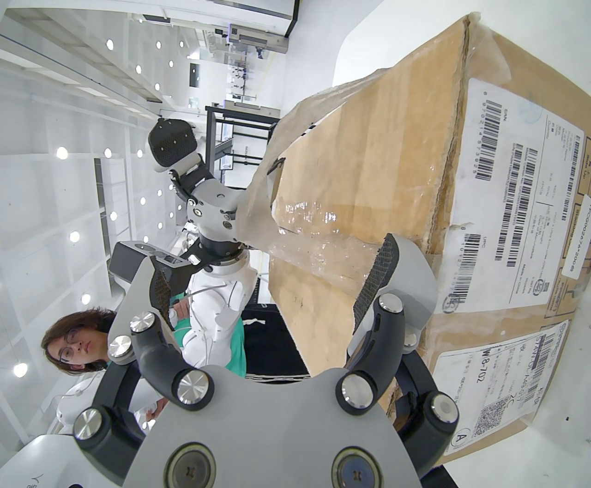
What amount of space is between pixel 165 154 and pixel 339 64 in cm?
52.7

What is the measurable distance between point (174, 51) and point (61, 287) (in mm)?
5611

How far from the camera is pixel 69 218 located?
4.15 metres

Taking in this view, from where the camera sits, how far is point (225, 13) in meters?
3.35

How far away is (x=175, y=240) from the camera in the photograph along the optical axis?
6.62 metres

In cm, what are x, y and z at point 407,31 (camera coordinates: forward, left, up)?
(30.8, -19.0, 30.1)

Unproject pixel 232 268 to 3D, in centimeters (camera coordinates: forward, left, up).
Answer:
(31.7, 7.2, -5.1)

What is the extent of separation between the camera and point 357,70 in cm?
44.9

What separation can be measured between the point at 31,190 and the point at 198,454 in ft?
17.11

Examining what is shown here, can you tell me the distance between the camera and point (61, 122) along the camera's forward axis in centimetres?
373.2

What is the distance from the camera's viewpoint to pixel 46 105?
3.40 metres

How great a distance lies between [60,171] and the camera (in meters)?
3.84

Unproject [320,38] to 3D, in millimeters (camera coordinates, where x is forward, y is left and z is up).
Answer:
(2522, -455, 2281)

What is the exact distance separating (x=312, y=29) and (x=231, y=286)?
144.17 inches

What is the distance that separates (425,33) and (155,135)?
36.5cm

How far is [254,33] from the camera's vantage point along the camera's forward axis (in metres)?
3.75

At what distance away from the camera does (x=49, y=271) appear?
3798 mm
